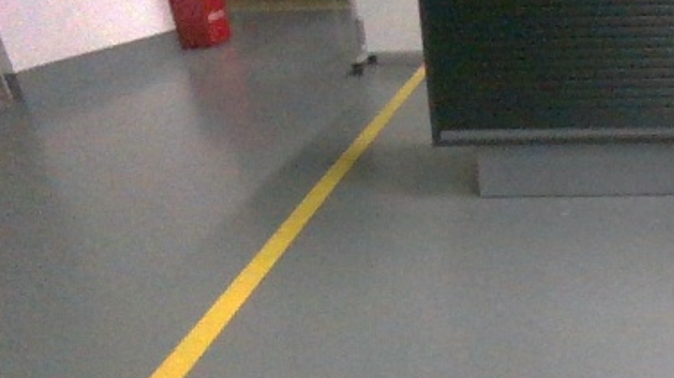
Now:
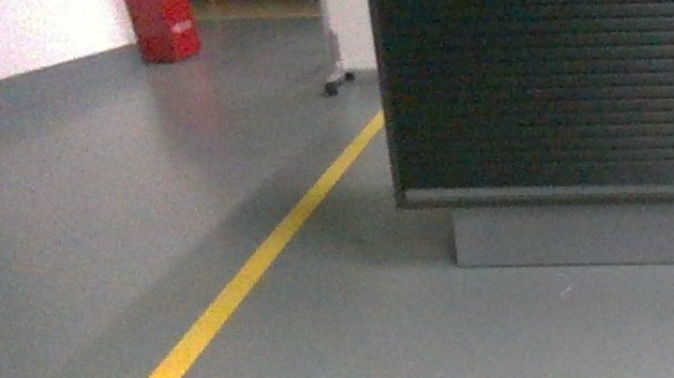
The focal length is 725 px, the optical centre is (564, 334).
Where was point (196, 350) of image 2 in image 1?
[265, 263]
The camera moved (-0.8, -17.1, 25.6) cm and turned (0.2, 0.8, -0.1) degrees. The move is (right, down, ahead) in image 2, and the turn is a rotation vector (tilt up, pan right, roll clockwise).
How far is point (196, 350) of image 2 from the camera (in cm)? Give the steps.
Same point in image 1: (265, 263)
Lens distortion: small
Corrected for the turn = (265, 263) rotated by (-0.2, -0.8, 0.1) degrees = (253, 265)
Shift in y = 265 - 350 = -85 px
Pixels from centre = 265 - 334 = -69 px
Depth = (focal length * move down - pixels from centre * move ahead) / shift = (725 * (-17.1) - (-69) * 25.6) / (-85) = (-12397.5 - (-1766.4)) / (-85) = -10631.1 / (-85) = 125.1 cm
